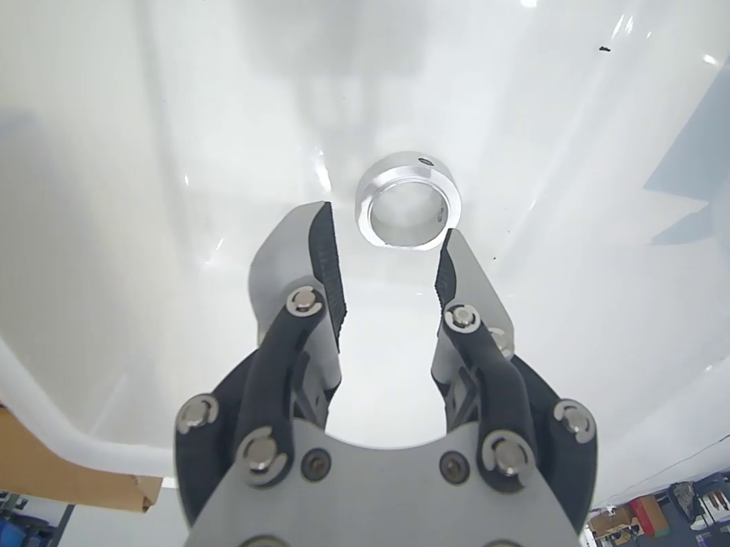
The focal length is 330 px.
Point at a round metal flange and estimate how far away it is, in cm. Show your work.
Pixel: (409, 202)
Edges: (356, 196), (461, 204)
Apparent size = √((461 − 356)² + (204 − 196)²) = 105 px
Actual size ≈ 4.9 cm
Depth = focal length × actual size ÷ apparent size = 330 × 4.9 ÷ 105 = 15.4 cm
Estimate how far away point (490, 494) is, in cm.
5.4
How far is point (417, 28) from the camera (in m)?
0.12
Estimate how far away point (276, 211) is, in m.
0.16
